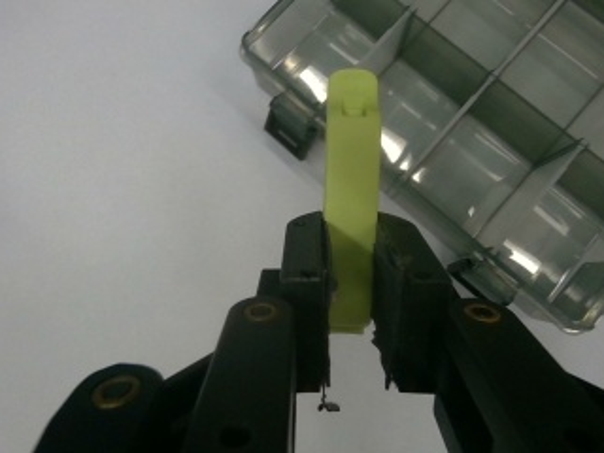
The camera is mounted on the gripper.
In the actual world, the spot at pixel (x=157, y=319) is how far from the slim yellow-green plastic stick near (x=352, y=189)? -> About 6.6 inches.
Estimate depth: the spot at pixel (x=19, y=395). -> About 8.4 inches.
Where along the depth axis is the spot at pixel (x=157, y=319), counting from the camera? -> About 8.5 inches.
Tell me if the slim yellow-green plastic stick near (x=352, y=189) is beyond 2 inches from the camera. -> Yes.
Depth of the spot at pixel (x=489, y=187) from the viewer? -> About 8.5 inches.
